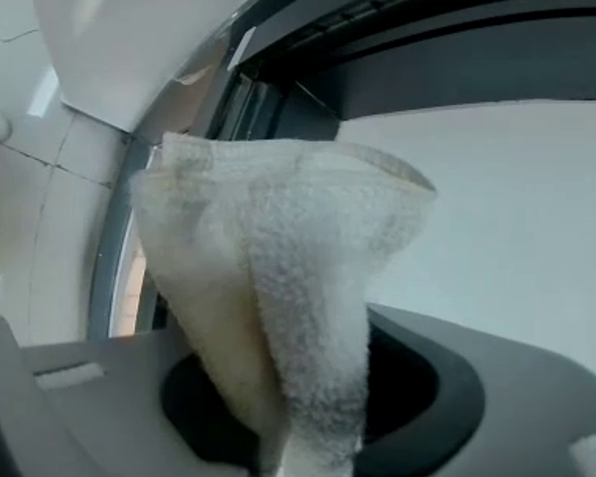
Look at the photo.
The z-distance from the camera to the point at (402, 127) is 0.129 m.
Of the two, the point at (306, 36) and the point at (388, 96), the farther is the point at (388, 96).
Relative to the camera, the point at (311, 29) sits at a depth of 0.090 m.
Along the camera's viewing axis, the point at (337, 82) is 0.123 m out.
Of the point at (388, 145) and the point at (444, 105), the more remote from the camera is the point at (388, 145).
